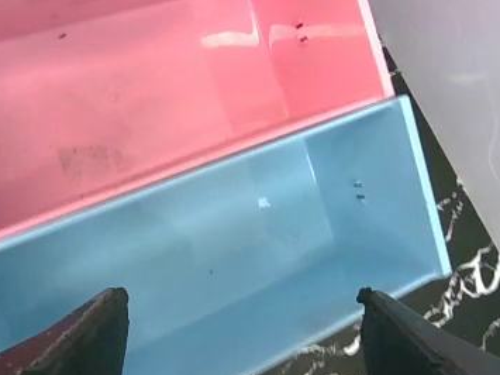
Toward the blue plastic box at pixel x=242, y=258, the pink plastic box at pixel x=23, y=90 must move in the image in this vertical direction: down.
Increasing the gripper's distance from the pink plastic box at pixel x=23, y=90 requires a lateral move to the right.
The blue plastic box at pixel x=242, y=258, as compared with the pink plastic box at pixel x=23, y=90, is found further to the right in the image.
